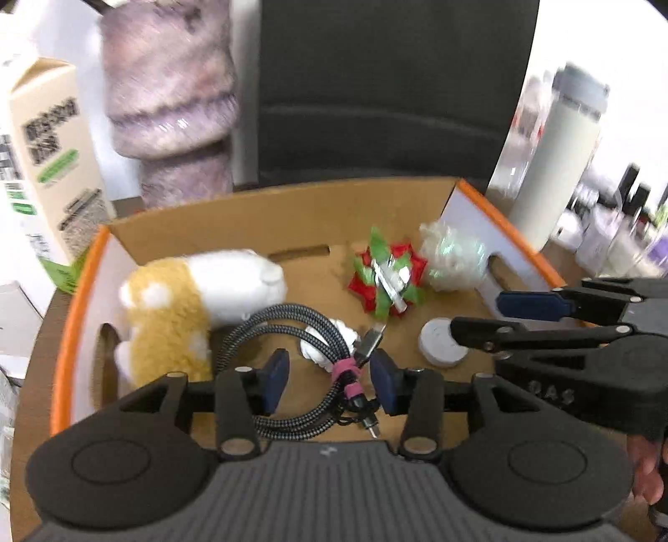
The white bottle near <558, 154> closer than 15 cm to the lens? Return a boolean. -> False
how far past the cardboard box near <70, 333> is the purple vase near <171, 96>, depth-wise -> 6.2 cm.
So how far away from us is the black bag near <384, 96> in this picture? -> 24.0 cm.
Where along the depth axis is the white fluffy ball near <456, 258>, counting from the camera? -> 24.1 cm.
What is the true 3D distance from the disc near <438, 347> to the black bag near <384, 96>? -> 21.7 cm.
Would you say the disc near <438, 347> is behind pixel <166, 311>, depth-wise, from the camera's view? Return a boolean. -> True
